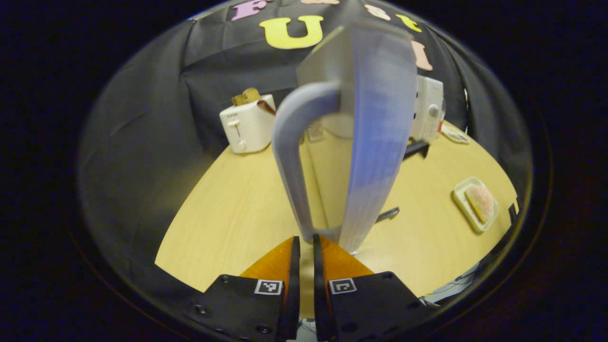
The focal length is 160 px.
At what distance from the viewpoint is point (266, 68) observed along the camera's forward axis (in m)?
0.586

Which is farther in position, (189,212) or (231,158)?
(231,158)

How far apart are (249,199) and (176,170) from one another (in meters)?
0.555

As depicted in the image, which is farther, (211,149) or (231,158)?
(211,149)

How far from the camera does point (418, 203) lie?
0.750ft

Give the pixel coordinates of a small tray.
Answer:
[468, 209]

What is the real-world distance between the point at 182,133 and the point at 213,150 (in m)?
0.266

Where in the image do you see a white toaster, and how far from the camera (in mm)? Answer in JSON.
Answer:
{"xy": [248, 126], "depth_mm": 404}

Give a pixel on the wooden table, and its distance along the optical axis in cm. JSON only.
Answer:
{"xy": [228, 213], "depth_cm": 26.7}

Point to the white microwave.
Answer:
[427,111]

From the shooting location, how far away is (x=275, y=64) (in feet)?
1.897

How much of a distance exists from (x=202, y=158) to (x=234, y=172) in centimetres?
50.8

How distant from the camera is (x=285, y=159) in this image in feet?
0.247

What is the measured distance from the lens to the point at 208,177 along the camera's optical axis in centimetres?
38.3

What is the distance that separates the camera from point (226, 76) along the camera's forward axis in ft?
1.874

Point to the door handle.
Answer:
[288,152]

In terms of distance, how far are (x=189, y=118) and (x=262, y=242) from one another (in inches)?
32.21

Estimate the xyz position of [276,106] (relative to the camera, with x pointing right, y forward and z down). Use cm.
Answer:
(-15.3, 73.2, -40.3)

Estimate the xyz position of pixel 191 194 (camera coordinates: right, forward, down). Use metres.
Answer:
(-0.312, 0.327, 0.067)

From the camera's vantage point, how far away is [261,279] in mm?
66

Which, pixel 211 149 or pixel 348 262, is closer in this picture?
pixel 348 262

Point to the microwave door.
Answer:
(375,142)

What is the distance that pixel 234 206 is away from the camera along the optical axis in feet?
0.931
